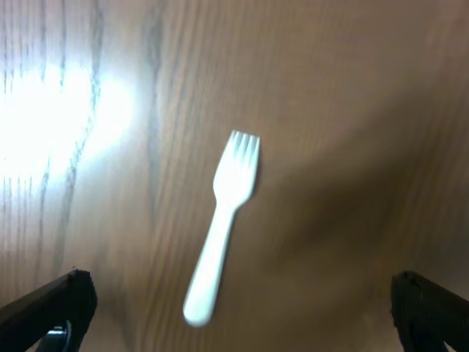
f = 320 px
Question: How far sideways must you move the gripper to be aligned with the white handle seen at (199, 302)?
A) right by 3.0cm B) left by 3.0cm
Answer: B

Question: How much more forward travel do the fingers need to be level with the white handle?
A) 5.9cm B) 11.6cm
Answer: B

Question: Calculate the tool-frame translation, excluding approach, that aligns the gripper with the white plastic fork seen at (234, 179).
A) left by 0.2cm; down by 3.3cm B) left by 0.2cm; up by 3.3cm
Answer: A

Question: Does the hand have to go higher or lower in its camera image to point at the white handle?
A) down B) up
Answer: A

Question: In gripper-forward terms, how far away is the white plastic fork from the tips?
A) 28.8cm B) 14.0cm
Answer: B

